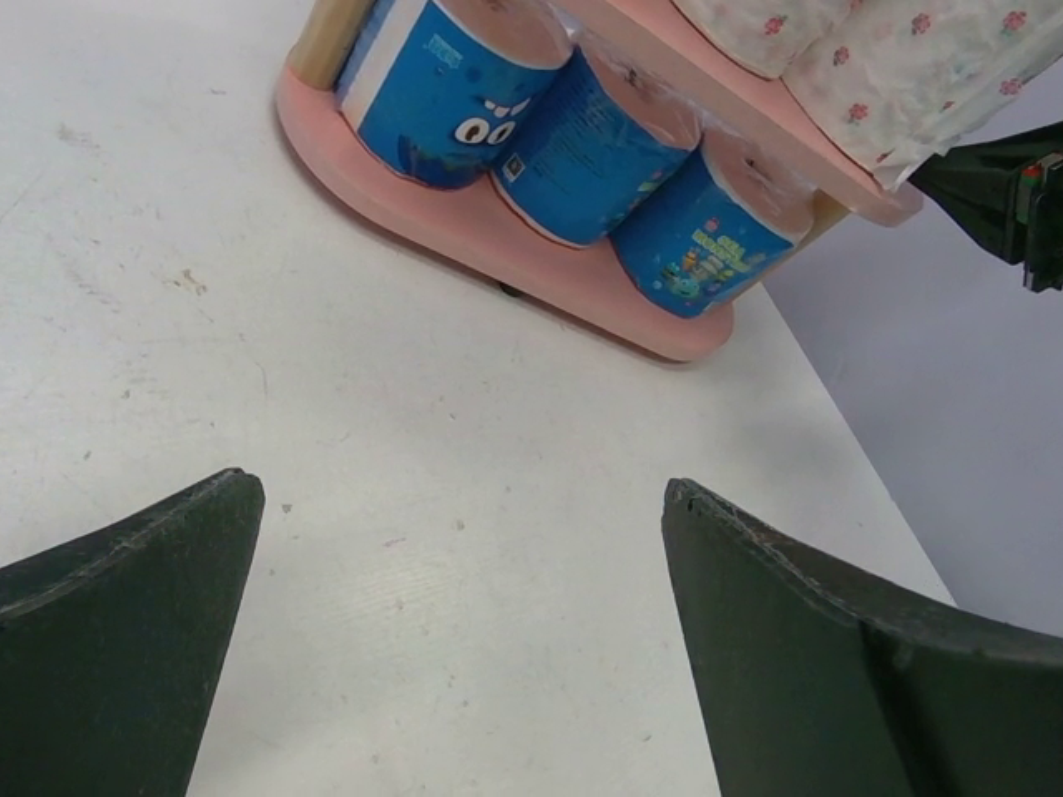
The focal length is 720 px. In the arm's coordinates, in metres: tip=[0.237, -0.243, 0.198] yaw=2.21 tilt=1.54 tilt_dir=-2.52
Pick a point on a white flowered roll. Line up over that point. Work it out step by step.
White flowered roll: at (924, 62)
Spot straight below the gripper: (202, 695)
Error right in the image ≈ 0.224 m
Error up in the image ≈ 0.291 m
Image right, in the arm's axes = (cos(yaw), sin(yaw)) = (cos(2.21), sin(2.21)) = (-0.597, 0.803)
Image up, in the arm's axes = (-sin(yaw), cos(yaw)) = (-0.803, -0.597)
Move = error right × image right + error up × image up = 0.224 × (-0.597, 0.803) + 0.291 × (-0.803, -0.597) = (-0.367, 0.006) m
Target = tip + move = (0.237, -0.243) + (-0.367, 0.006) = (-0.130, -0.237) m
Length of the move = √((-0.367)² + 0.006²) = 0.367 m
Lined up to begin with (within 0.02 m)? 0.367 ≥ 0.02, so no
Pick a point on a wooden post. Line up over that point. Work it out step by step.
Wooden post: at (318, 57)
Spot straight below the gripper: (202, 695)
Error right in the image ≈ -0.035 m, after correcting for the viewing angle (in raw pixels, the point is right of the landing spot)
Error up in the image ≈ 0.351 m
Image right, in the arm's axes = (cos(yaw), sin(yaw)) = (cos(2.21), sin(2.21)) = (-0.597, 0.803)
Image up, in the arm's axes = (-sin(yaw), cos(yaw)) = (-0.803, -0.597)
Move = error right × image right + error up × image up = -0.035 × (-0.597, 0.803) + 0.351 × (-0.803, -0.597) = (-0.261, -0.238) m
Target = tip + move = (0.237, -0.243) + (-0.261, -0.238) = (-0.024, -0.481) m
Length of the move = √((-0.261)² + (-0.238)²) = 0.353 m
Lined up to begin with (within 0.02 m)? 0.353 ≥ 0.02, so no
